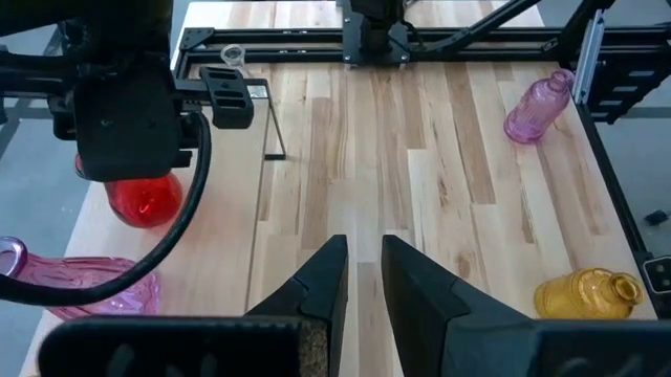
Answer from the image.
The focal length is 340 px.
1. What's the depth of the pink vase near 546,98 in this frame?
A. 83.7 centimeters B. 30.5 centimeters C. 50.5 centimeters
C.
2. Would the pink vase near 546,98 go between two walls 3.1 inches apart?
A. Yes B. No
A.
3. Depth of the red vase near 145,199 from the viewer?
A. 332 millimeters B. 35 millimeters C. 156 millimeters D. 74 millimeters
A.
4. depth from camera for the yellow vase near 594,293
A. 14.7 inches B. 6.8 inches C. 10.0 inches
A.
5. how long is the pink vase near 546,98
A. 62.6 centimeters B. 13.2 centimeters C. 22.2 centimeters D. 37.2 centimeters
B.
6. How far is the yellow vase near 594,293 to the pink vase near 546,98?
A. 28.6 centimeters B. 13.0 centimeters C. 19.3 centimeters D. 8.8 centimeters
A.
